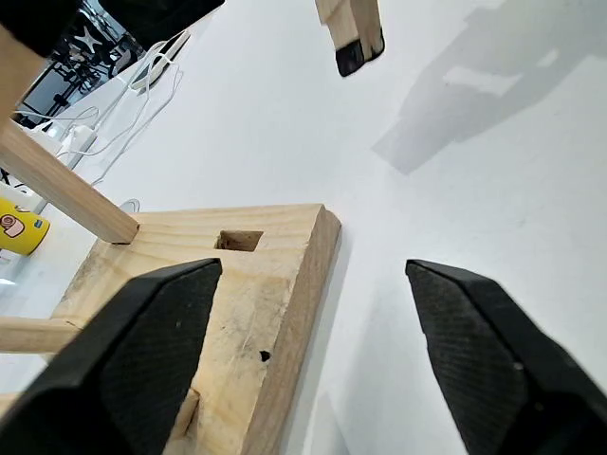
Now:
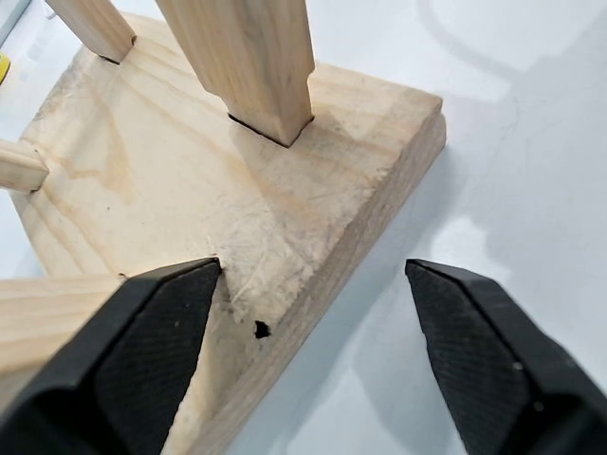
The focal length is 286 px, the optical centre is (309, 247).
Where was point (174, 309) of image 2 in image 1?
on the gripper
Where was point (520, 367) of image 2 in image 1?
on the gripper
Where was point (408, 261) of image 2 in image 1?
on the gripper
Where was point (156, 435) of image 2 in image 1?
on the gripper
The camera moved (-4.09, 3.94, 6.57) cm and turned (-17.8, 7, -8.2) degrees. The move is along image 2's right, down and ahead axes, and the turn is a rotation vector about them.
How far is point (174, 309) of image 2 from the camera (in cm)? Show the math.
Same point in image 1: it moves with the camera, so can't triangulate
Depth by eye ≈ 7.3 cm
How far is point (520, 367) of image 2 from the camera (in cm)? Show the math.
Same point in image 1: it moves with the camera, so can't triangulate
Depth by eye ≈ 5.2 cm
